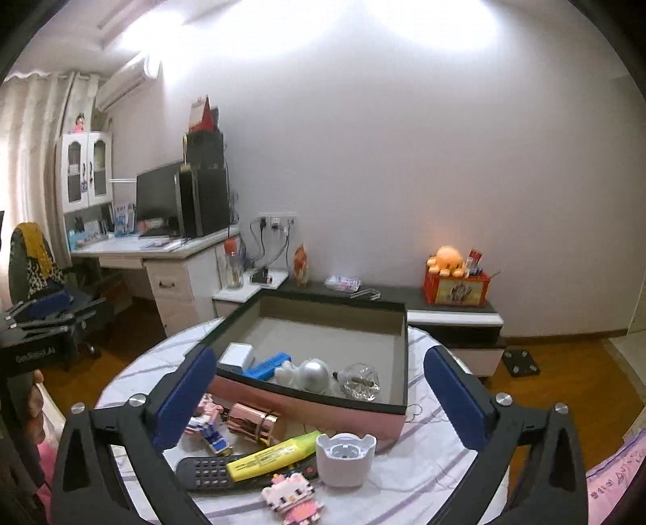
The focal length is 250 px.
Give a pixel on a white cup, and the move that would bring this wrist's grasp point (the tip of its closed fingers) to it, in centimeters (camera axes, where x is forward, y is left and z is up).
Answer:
(343,456), offset (5.4, -2.2, -12.8)

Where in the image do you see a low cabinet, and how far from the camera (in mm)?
(456, 319), 1011 mm

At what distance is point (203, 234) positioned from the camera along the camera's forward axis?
1183mm

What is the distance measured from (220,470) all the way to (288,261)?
1338 mm

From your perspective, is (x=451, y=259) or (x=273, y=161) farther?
(x=273, y=161)

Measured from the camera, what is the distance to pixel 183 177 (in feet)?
3.488

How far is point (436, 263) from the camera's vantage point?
1.129 meters

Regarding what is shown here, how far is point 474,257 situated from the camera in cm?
119.0

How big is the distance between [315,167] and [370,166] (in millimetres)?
296

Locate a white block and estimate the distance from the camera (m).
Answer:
(238,355), 0.338 m

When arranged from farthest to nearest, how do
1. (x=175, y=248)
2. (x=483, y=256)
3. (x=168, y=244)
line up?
(x=483, y=256)
(x=168, y=244)
(x=175, y=248)

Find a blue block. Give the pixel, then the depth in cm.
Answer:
(266, 366), 33.4 cm

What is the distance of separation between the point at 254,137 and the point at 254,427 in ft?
4.759

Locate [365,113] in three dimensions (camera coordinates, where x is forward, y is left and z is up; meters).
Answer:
(1.089, -0.251, 0.860)

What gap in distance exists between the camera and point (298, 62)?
3.392ft

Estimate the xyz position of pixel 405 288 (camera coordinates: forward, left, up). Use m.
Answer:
(1.348, -0.490, -0.068)

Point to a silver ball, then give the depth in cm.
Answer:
(314, 374), 27.9 cm

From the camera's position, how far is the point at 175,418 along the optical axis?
0.215 feet

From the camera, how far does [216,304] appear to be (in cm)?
123.4

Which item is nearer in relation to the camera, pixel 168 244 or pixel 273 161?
pixel 168 244

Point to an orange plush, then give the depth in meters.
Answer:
(446, 259), 1.081 meters

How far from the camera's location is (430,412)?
0.833ft

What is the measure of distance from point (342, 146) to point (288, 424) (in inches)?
50.27
